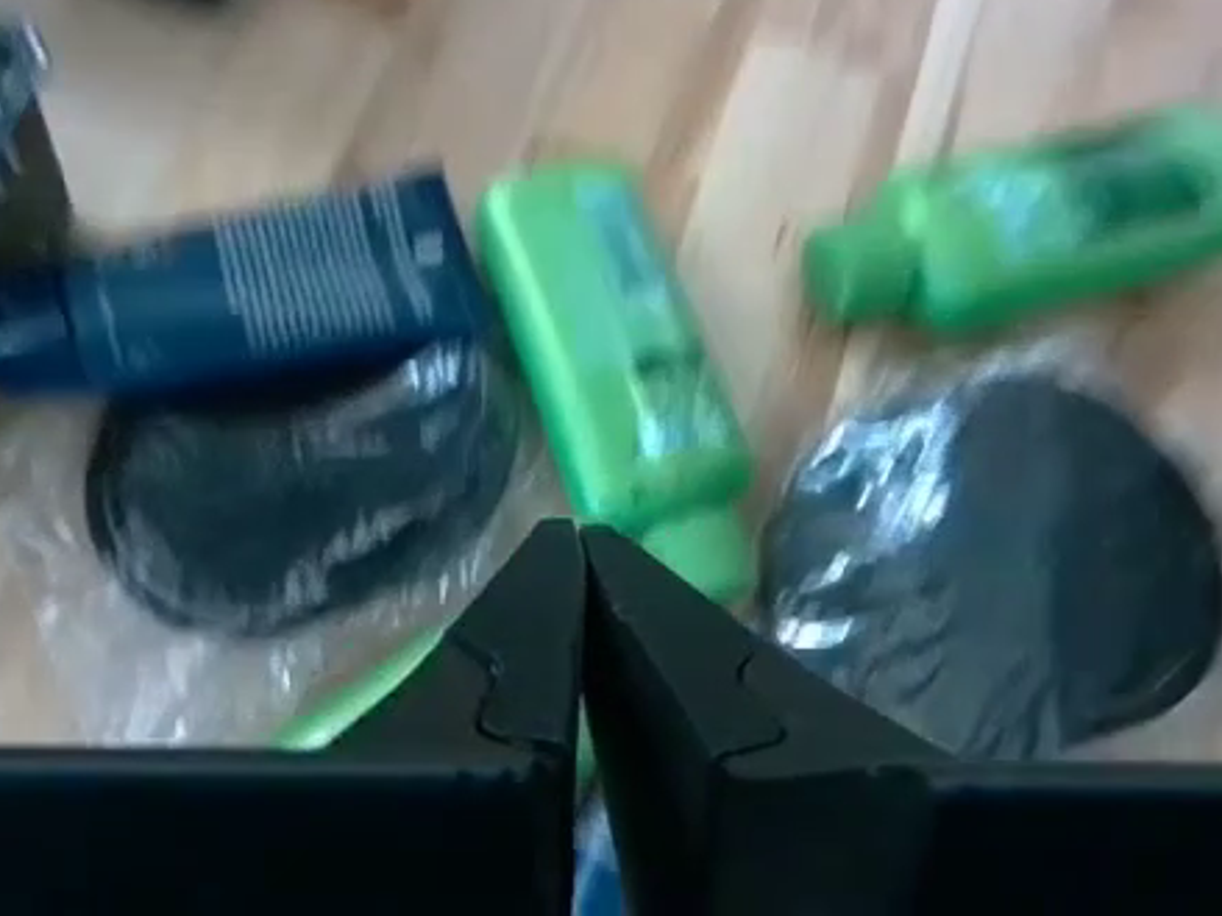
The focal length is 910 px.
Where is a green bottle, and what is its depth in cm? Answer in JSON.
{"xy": [997, 235], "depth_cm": 18.9}
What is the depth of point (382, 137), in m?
0.227
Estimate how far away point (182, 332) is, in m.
0.182
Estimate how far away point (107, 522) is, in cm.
19.2
